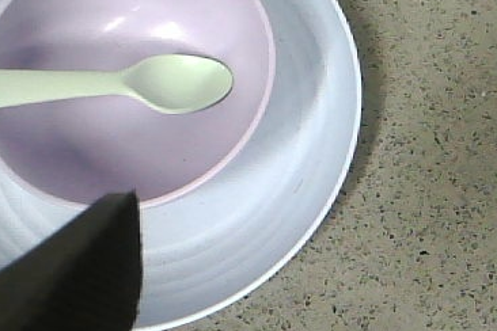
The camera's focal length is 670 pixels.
### What is the forward (approach-axis) distance from the jaw tips to the bowl @ (125,2) in mm?
238 millimeters ahead.

### What is the projected distance from the fingertips to the plate @ (219,239) along the approach direction in mm?
Looks like 170 millimeters.

### how much do we shift the wrist sideways to center the fingers on the plate @ (219,239)
Answer in mm.
That's 54 millimeters to the left.

